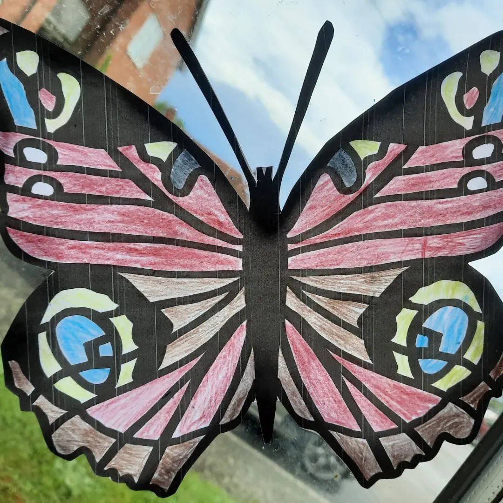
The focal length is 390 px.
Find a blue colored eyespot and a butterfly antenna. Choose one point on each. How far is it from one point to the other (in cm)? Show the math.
Blue colored eyespot: at (76, 337), depth ≈ 21.1 cm
Butterfly antenna: at (307, 92), depth ≈ 21.1 cm
Gap in the image plane ≈ 18.1 cm
Depth gap = 21.1 - 21.1 = 0.0 cm
Straight-line distance = √(gap in the image plane² + depth gap²) = √(18.1² + 0.0²) = 18.1 cm
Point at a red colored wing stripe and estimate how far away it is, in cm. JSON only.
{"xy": [124, 253], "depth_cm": 20.8}
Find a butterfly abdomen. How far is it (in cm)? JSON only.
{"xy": [265, 292], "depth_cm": 21.2}
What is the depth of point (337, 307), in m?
0.211
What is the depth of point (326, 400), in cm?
21.6
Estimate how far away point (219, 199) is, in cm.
20.3
